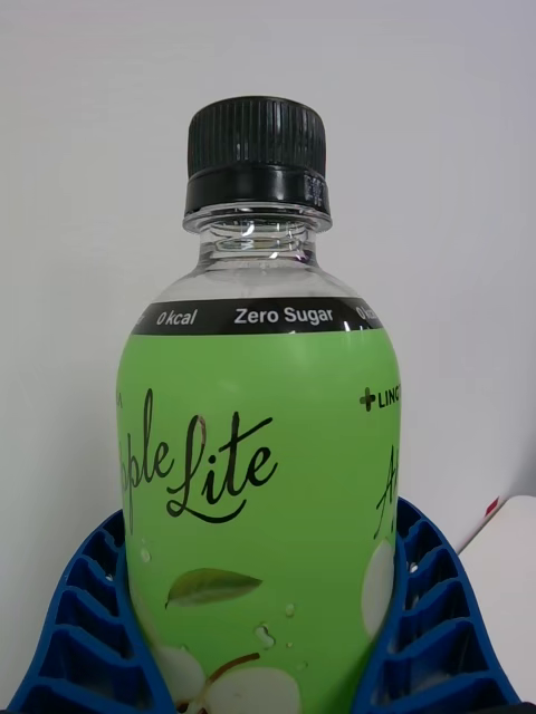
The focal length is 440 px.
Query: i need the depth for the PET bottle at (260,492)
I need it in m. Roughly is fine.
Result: 0.08 meters
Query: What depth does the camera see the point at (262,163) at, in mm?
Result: 88 millimeters
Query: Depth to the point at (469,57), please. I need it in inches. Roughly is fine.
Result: 14 inches
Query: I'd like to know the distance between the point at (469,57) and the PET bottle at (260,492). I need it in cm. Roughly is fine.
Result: 41 centimeters
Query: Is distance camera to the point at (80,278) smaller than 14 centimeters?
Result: no
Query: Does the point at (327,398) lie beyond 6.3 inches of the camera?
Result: no
